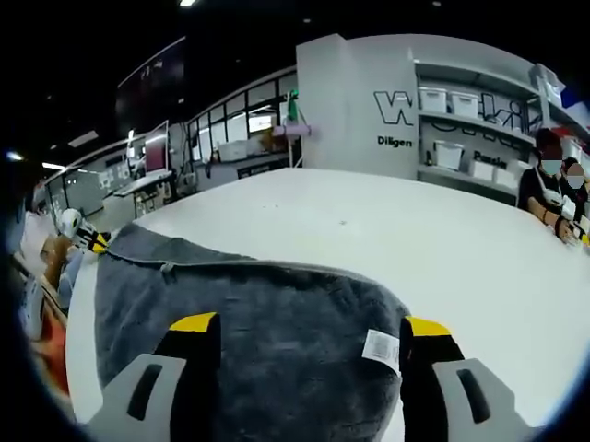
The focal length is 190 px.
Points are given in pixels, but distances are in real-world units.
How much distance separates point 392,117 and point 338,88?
32.97 inches

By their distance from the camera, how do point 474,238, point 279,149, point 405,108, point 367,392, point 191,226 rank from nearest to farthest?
point 367,392, point 474,238, point 191,226, point 405,108, point 279,149

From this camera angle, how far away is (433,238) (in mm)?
319

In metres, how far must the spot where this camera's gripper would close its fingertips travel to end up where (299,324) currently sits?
0.062

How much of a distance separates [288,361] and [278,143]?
297.7 cm

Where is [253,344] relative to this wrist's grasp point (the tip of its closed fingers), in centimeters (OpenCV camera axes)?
(-6.0, 5.0, 2.5)

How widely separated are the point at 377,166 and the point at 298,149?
1.180 m

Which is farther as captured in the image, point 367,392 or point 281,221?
point 281,221

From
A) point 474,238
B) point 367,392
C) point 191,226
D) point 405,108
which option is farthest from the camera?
point 405,108

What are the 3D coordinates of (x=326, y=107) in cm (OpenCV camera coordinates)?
(29.1, -173.6, 235.1)

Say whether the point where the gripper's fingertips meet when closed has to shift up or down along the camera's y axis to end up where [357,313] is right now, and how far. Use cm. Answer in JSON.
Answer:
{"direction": "down", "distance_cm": 2.8}

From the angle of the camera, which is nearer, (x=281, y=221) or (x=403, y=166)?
(x=281, y=221)

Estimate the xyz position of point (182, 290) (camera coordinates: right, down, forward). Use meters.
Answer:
(-0.167, 0.081, 0.216)

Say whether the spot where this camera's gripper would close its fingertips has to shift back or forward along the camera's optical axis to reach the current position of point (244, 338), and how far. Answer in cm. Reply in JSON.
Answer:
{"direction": "forward", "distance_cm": 3.1}

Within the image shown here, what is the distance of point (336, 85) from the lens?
2.136m

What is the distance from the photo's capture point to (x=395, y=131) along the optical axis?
2.067 metres

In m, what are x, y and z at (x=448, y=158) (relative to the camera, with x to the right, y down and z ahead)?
(1.429, -0.720, 1.484)

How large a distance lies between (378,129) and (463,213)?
7.285ft

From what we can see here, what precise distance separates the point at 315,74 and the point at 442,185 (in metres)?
2.293

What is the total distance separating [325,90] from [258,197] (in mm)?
2504

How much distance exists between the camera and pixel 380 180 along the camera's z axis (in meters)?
0.792

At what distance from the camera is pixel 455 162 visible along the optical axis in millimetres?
1451

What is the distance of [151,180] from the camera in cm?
62.0

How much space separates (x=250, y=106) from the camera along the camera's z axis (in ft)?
12.573

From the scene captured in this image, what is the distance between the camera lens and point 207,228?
0.423 m

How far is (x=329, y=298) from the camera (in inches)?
7.90
